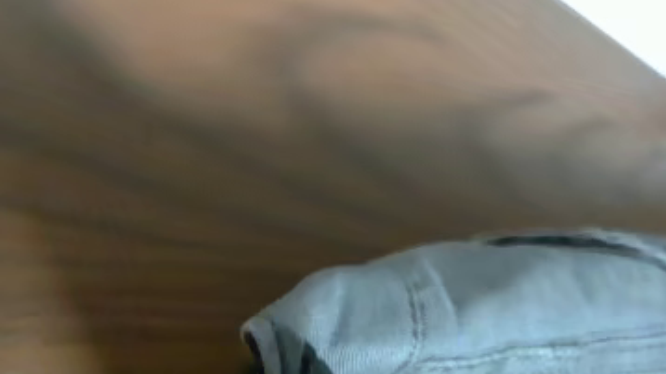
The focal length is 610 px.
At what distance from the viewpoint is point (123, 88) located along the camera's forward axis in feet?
0.500

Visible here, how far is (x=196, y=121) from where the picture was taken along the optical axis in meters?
0.168

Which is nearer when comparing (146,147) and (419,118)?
(146,147)

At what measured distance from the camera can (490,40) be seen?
30.5 centimetres

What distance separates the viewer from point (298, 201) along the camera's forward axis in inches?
7.64

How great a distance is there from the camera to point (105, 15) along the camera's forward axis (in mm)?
151

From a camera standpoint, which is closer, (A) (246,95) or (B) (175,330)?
(B) (175,330)

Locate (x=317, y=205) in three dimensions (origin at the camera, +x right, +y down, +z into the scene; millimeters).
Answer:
(-6, 6, 200)

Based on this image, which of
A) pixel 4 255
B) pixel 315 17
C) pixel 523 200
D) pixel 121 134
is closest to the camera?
pixel 4 255

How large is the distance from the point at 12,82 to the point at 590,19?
1.237ft

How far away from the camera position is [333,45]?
216mm

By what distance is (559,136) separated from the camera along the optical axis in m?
0.350

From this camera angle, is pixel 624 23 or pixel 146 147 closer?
pixel 146 147

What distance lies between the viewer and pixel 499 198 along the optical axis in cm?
29.0

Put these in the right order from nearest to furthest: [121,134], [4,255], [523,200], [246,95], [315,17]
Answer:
[4,255]
[121,134]
[246,95]
[315,17]
[523,200]

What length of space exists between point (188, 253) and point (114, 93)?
4.6 cm

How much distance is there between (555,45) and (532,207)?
109 millimetres

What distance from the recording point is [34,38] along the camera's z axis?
0.137 metres

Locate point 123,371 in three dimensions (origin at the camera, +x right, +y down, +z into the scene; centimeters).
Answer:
(-5.1, 4.5, 14.3)

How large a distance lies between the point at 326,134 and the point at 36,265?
106 mm

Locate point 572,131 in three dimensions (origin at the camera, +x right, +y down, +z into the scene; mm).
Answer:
(138, -33, 364)

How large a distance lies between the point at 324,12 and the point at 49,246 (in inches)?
5.02

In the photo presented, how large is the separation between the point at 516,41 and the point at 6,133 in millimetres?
267
